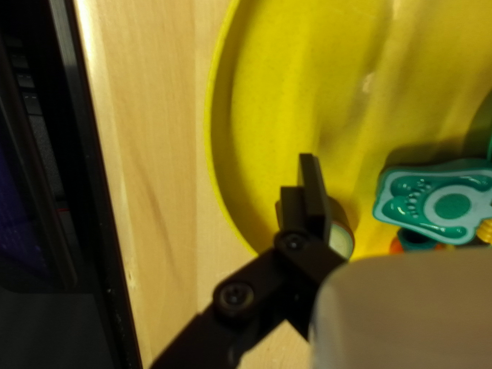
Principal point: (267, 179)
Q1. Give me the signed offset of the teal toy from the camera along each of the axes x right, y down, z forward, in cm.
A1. [9.0, 1.3, 18.3]

